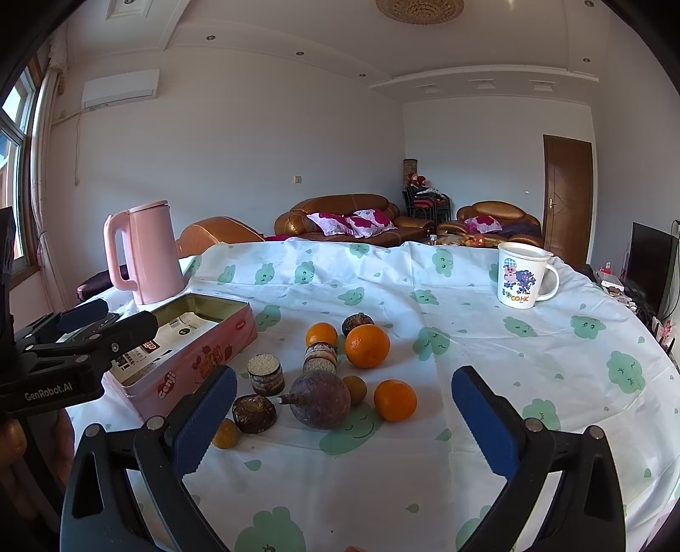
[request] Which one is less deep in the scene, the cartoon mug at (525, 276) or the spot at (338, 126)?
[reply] the cartoon mug at (525, 276)
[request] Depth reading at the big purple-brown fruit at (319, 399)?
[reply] about 0.18 metres
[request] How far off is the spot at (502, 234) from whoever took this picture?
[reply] about 2.95 metres
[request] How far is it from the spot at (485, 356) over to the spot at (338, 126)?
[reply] about 3.80 metres
